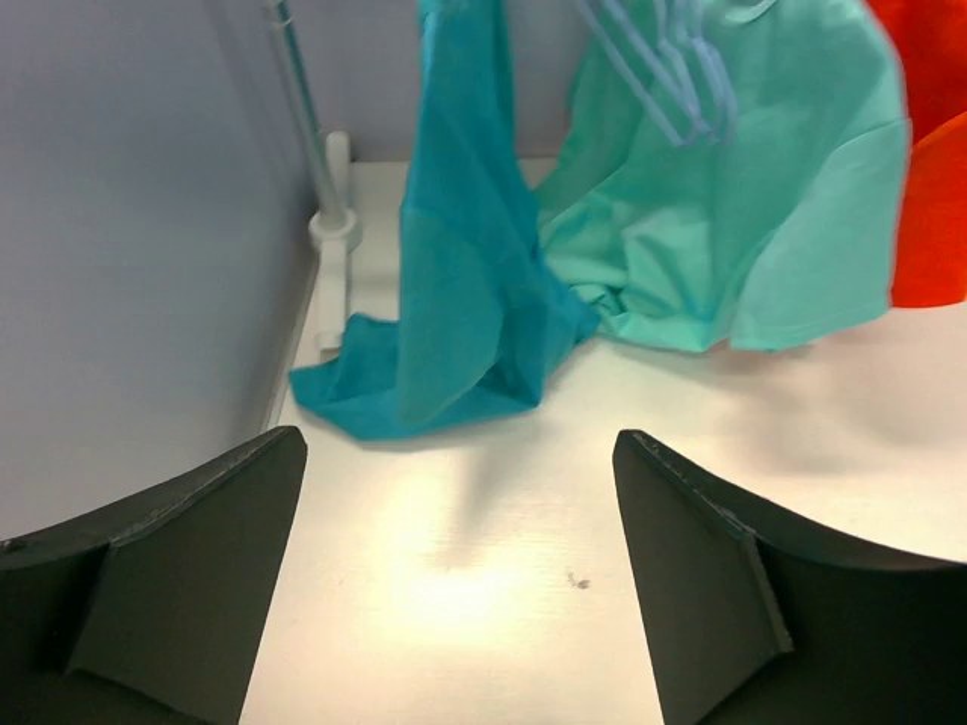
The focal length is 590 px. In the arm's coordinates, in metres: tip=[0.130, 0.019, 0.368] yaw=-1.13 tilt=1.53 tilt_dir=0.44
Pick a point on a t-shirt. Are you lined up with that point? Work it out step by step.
T-shirt: pixel (454, 302)
Spot straight below the gripper: (497, 682)
Gap right in the image ≈ -0.019 m
Gap up in the image ≈ 0.187 m
Image right, in the arm's axes = (cos(yaw), sin(yaw)) = (cos(-1.13), sin(-1.13)) = (0.427, -0.904)
Image up, in the arm's axes = (-sin(yaw), cos(yaw)) = (0.904, 0.427)
Move = gap right × image right + gap up × image up = -0.019 × (0.427, -0.904) + 0.187 × (0.904, 0.427) = (0.161, 0.097) m
Target = tip + move = (0.130, 0.019) + (0.161, 0.097) = (0.291, 0.116) m
Distance to move = √(0.161² + 0.097²) = 0.188 m
Lined up (within 0.02 m)? 0.188 ≥ 0.02, so no
